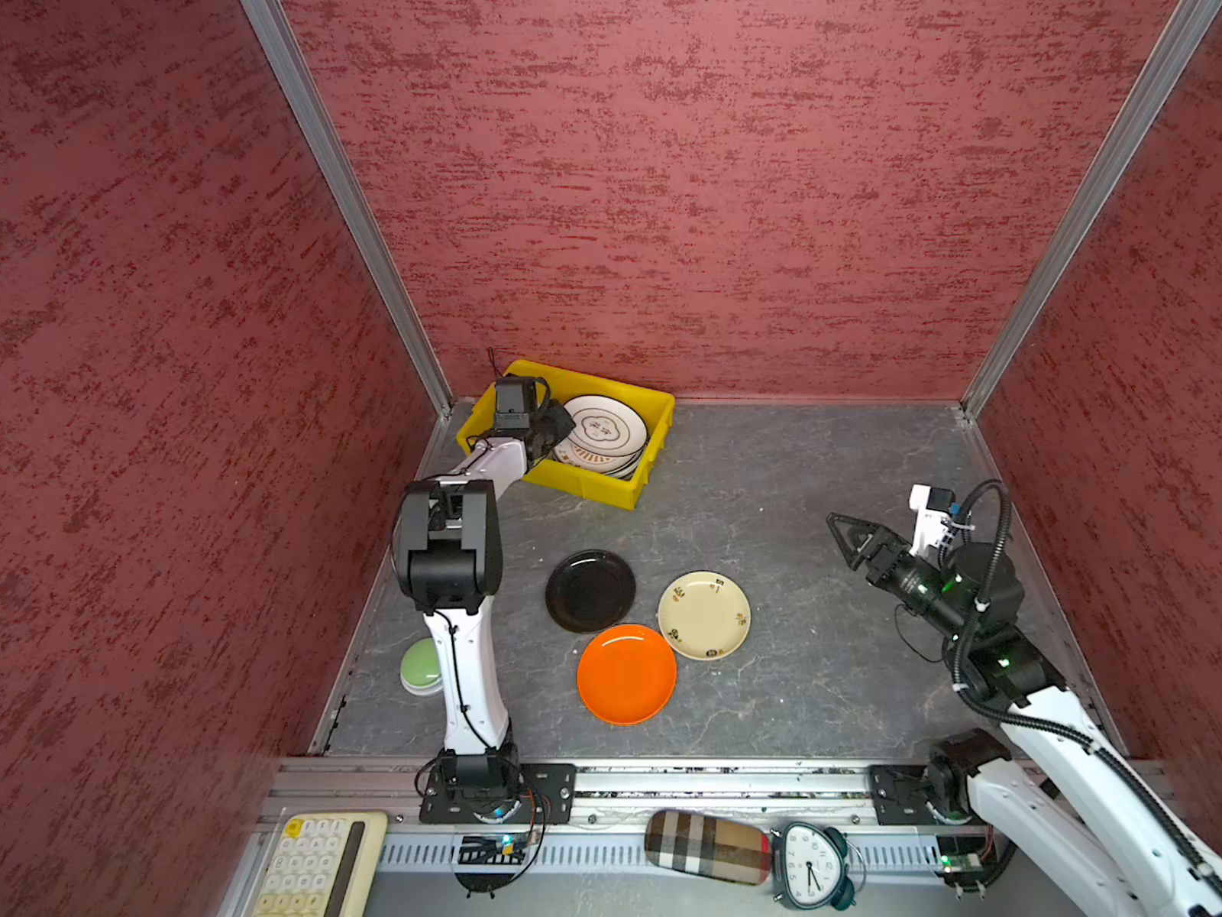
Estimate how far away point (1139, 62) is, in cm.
78.9
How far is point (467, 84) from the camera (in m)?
0.796
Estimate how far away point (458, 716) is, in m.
0.630
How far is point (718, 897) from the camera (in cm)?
68.3
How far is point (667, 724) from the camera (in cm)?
81.4
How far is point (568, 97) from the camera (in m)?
0.804
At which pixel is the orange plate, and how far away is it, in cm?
(627, 675), 84.5 cm
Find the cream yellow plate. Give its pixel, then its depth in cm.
(706, 615), 91.6 cm
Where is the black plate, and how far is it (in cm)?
(589, 591), 92.5 cm
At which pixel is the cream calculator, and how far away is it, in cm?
(323, 863), 68.1 cm
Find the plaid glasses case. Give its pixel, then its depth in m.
(725, 849), 0.686 m
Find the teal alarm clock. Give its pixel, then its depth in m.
(809, 865), 0.669 m
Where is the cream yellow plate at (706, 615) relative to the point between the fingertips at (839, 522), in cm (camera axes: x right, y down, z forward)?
-17.6, 17.4, 16.1
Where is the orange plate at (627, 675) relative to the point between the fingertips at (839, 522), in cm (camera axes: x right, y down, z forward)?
-29.9, 24.5, 9.0
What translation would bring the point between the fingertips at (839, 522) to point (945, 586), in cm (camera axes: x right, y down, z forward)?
7.3, 5.1, -15.2
